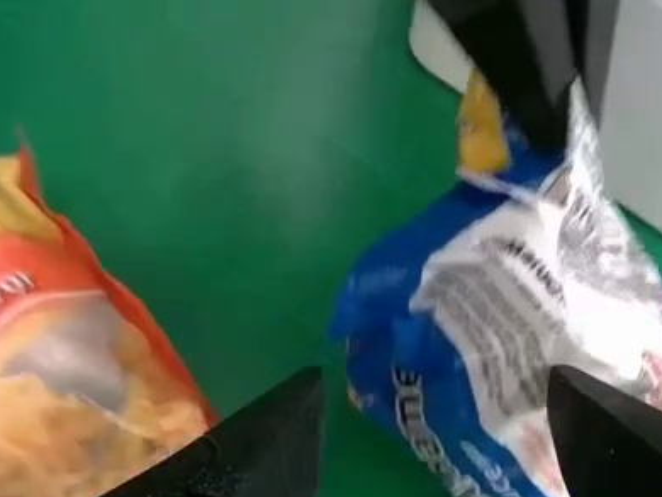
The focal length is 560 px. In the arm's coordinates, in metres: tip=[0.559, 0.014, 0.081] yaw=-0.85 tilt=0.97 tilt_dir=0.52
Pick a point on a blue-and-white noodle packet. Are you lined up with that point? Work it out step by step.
Blue-and-white noodle packet: pixel (537, 323)
Spot straight below the gripper: (440, 410)
Offset right in the image ≈ 0.013 m
Offset up in the image ≈ 0.011 m
Image right, in the arm's axes = (cos(yaw), sin(yaw)) = (cos(-0.85), sin(-0.85)) = (0.660, -0.751)
Image up, in the arm's axes = (-sin(yaw), cos(yaw)) = (0.751, 0.660)
Move = offset right · image right + offset up · image up = 0.013 · (0.660, -0.751) + 0.011 · (0.751, 0.660) = (0.017, -0.003) m
New position = tip + move = (0.559, 0.014) + (0.017, -0.003) = (0.576, 0.011) m
Distance to move = √(0.017² + (-0.003)²) = 0.017 m
Lined up (within 0.02 m)? 0.017 < 0.02, so yes
